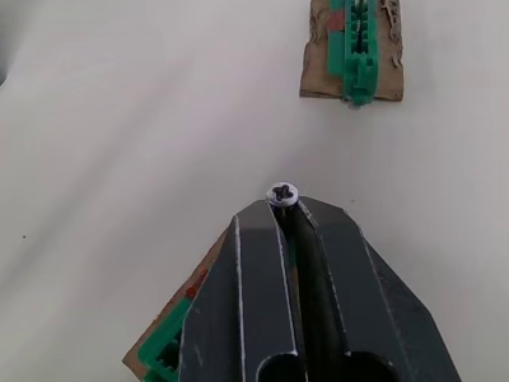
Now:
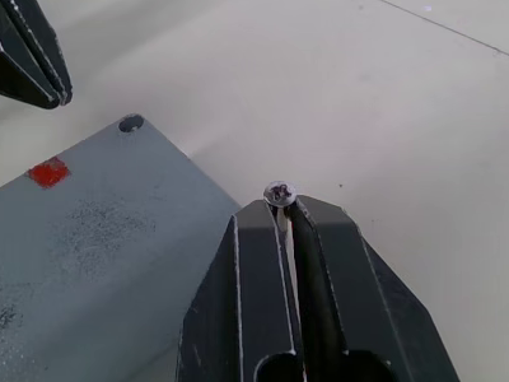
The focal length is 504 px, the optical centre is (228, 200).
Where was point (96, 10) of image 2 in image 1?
out of view
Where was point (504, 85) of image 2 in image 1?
out of view
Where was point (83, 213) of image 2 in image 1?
out of view
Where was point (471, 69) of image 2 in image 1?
out of view
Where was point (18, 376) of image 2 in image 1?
out of view
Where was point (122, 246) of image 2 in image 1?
out of view
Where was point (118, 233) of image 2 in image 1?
out of view
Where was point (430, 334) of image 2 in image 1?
on the gripper
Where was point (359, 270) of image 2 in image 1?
on the gripper
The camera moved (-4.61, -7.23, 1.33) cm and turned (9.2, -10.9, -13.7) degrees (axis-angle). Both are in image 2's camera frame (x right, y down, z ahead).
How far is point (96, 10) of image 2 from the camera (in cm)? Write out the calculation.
Match in image 1: out of view, so can't triangulate
Depth ≈ 30.2 cm
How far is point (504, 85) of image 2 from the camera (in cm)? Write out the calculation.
Match in image 1: out of view, so can't triangulate
Depth ≈ 22.3 cm
